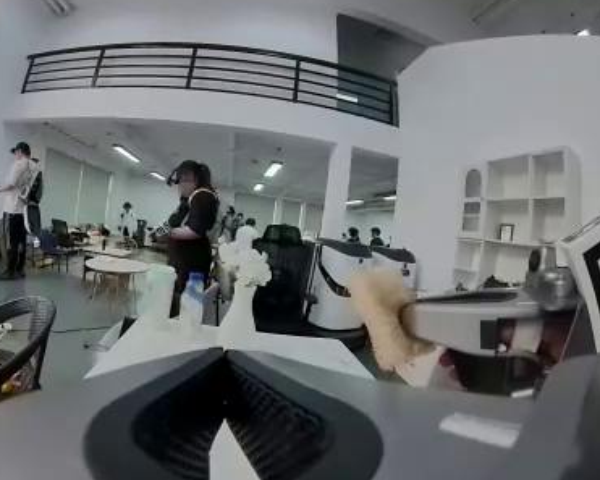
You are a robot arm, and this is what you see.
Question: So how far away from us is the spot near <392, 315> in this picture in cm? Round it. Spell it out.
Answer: nineteen centimetres

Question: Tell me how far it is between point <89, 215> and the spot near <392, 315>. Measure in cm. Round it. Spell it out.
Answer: six hundred thirty-five centimetres

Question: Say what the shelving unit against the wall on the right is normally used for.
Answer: It is normally used for storing or displaying things.

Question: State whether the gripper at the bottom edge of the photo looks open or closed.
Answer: It looks closed.

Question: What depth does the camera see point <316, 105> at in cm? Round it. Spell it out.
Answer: three hundred thirty-six centimetres

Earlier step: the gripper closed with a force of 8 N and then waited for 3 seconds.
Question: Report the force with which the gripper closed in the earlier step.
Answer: 8 N

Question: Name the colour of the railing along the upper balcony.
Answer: The balcony railing is black.

